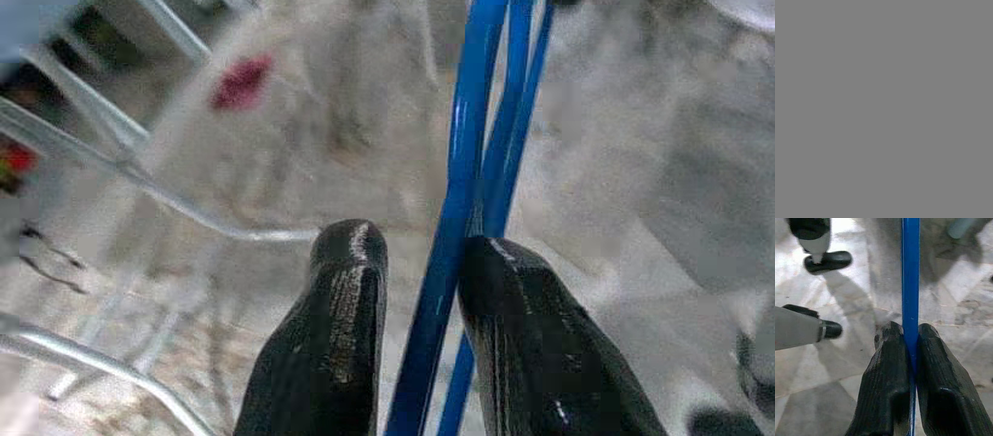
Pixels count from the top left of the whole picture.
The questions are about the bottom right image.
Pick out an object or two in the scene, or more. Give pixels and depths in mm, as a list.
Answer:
- single blue bar [910, 277]: 76 mm

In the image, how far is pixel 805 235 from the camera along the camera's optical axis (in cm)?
42.7

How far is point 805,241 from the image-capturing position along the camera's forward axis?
456 mm

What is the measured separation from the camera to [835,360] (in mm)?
758

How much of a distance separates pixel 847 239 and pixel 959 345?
2.198 feet

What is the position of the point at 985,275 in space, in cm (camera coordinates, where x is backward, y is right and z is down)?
(-83.9, 48.1, -24.2)

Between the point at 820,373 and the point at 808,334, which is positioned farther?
the point at 820,373

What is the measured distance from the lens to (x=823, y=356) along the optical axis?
755 millimetres

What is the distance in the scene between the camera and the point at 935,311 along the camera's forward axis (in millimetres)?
807

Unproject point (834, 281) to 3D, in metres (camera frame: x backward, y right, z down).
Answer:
(-0.759, -0.202, -0.186)

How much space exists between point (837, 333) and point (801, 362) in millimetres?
186

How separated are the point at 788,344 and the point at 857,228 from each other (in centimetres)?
63.4

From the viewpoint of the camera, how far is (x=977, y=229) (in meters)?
0.849

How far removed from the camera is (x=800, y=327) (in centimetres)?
35.8

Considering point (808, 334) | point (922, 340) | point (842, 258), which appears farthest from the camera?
point (842, 258)

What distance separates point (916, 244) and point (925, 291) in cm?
76.2

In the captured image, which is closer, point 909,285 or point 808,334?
point 909,285

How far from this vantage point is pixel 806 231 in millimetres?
417
